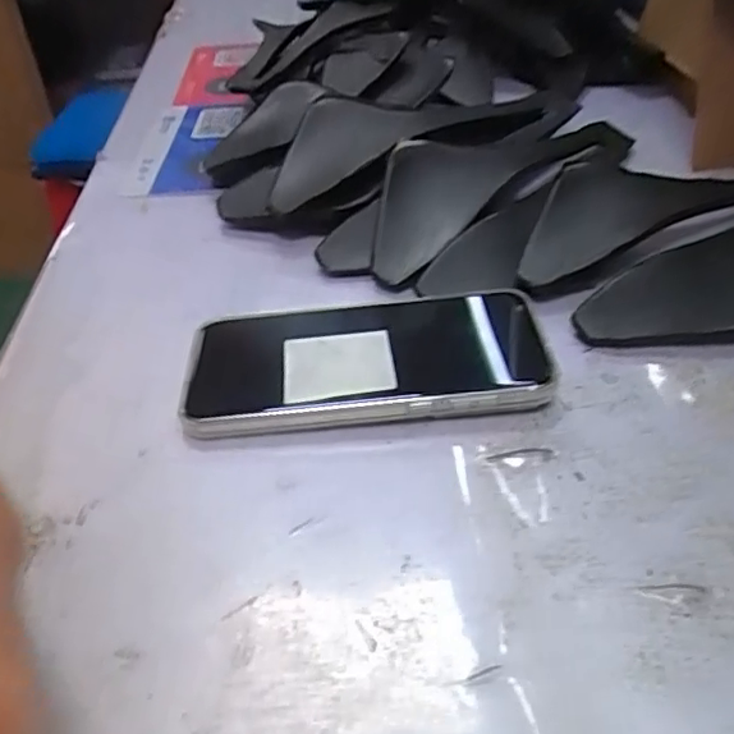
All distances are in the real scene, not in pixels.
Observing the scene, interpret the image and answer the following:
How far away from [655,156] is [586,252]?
0.576ft

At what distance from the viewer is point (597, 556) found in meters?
0.26

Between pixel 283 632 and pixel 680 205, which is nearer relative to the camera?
pixel 283 632

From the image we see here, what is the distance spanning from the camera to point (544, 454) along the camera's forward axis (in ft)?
0.96

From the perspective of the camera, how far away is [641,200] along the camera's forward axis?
0.39 meters

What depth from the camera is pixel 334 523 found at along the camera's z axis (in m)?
0.27

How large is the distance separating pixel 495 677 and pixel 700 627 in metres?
0.07

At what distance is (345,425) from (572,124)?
0.971 ft

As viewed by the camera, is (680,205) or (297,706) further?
(680,205)

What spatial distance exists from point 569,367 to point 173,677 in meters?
0.21

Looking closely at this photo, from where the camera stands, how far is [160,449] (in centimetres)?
30.7

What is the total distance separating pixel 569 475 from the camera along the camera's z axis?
283mm

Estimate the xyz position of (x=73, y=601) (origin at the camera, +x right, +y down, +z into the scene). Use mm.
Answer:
(-104, 83, 254)

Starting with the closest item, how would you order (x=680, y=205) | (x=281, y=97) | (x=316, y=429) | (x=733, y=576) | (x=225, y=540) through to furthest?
(x=733, y=576)
(x=225, y=540)
(x=316, y=429)
(x=680, y=205)
(x=281, y=97)

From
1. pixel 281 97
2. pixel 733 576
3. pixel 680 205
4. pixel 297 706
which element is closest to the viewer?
pixel 297 706

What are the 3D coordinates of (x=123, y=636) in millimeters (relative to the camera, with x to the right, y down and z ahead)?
(-82, 91, 243)

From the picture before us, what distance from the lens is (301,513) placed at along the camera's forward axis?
0.916ft

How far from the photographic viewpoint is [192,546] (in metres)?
0.27

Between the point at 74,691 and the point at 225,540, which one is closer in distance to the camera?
the point at 74,691

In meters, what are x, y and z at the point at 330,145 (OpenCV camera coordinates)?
(-0.021, -0.129, 0.418)

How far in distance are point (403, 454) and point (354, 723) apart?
0.358 feet

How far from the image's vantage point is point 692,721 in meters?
0.21

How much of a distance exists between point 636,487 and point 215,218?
0.29 m
